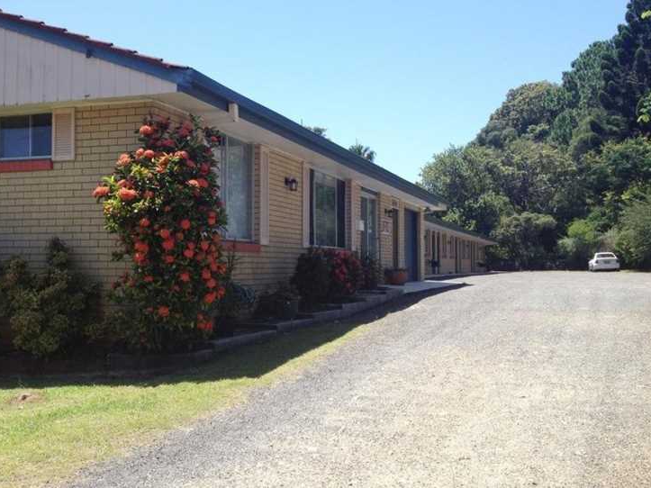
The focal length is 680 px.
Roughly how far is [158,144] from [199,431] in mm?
3999

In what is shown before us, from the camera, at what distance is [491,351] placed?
860cm

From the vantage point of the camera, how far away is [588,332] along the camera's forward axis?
32.4 ft

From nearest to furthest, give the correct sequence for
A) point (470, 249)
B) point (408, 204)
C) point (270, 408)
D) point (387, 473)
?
point (387, 473) < point (270, 408) < point (408, 204) < point (470, 249)

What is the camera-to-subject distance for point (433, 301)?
46.3 ft

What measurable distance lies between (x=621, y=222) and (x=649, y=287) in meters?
31.1

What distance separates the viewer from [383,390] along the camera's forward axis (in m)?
6.79

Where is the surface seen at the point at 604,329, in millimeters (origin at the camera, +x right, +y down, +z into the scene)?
(4095, 1262, 10073)

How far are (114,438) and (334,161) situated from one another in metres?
9.20

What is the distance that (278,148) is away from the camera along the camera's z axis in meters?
12.4

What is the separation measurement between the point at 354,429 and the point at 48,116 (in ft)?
21.6

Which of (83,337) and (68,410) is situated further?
(83,337)

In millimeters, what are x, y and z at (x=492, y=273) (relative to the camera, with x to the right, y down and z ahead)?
(9689, 1703, 39819)

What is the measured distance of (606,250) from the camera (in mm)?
49021

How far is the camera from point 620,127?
2106 inches

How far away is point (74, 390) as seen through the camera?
24.2ft

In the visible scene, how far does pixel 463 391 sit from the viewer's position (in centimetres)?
674

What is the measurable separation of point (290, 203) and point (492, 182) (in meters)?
48.6

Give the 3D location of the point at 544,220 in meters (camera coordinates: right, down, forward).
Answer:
(17.02, -1.86, 53.34)

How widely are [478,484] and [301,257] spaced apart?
28.1 feet

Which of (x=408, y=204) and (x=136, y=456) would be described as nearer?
(x=136, y=456)

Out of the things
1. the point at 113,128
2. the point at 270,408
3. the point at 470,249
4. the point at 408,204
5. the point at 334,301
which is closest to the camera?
the point at 270,408

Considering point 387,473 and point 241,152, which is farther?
point 241,152
